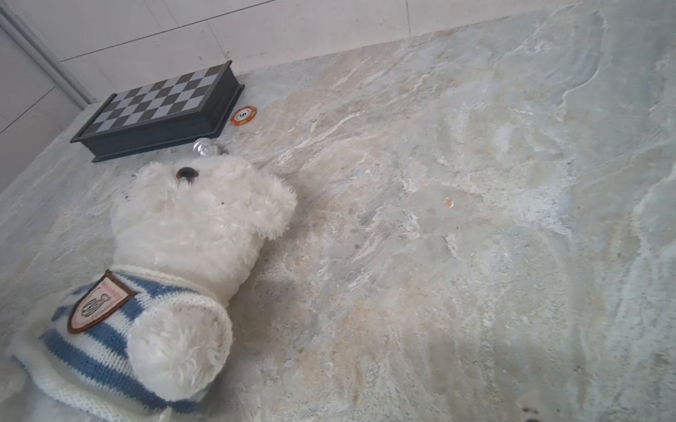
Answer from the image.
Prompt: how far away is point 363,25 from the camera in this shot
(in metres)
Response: 0.525

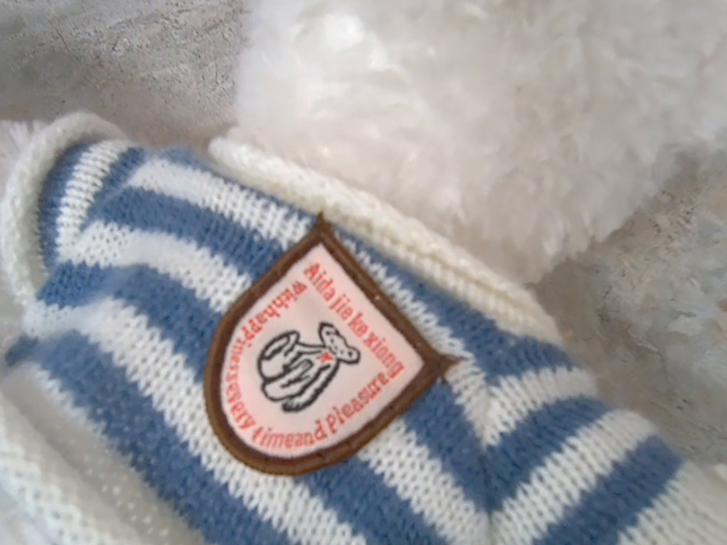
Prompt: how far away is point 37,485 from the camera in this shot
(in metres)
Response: 0.090

